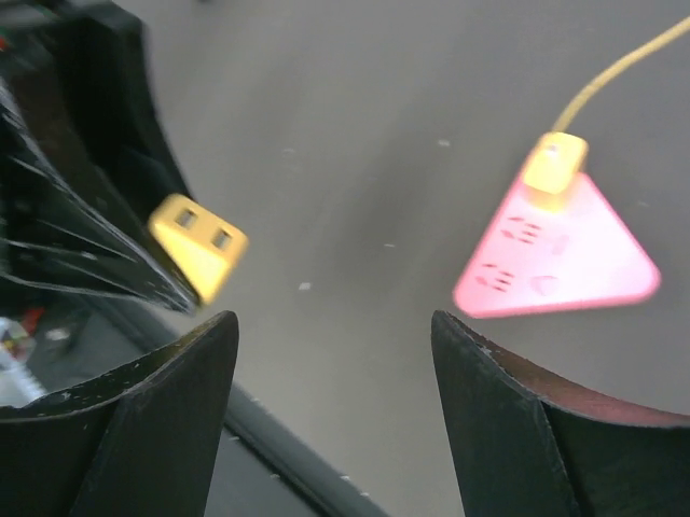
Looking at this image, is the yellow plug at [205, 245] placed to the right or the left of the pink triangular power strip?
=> Left
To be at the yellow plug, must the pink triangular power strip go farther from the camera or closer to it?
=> Closer
